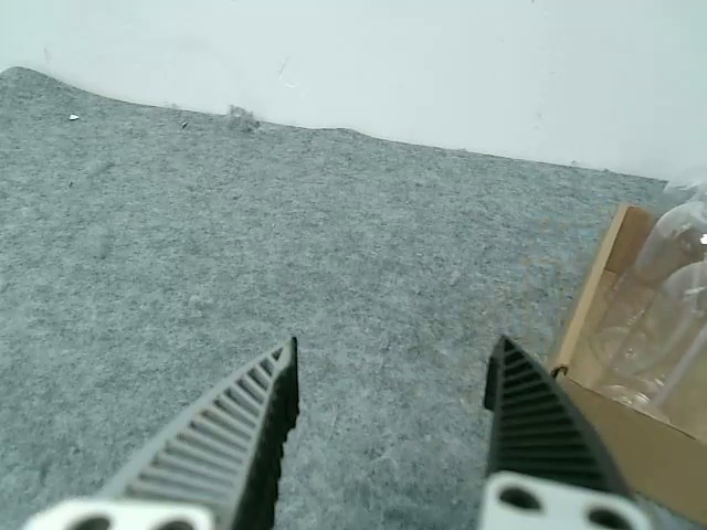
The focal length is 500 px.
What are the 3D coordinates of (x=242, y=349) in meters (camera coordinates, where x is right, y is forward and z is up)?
(-0.055, 0.277, -0.047)

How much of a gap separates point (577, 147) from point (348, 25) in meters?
0.231

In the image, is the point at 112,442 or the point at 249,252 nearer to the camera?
the point at 112,442

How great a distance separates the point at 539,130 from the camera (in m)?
0.456

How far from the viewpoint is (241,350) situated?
0.909 ft

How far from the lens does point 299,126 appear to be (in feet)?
1.595

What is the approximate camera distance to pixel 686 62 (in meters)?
0.389

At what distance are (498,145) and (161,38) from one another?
1.063 feet

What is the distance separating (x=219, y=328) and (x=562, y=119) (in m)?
0.349

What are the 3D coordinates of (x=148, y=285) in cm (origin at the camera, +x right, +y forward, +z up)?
(-11.8, 30.6, -1.3)

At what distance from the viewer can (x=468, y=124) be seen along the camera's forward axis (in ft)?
1.527

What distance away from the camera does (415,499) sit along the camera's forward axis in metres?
0.229

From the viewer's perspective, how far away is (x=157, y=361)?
26.6cm

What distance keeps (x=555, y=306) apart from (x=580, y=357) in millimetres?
43

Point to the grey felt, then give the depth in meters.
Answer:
[277, 220], 0.360 meters

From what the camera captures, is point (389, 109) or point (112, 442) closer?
point (112, 442)

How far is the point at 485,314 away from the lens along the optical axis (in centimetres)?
31.5
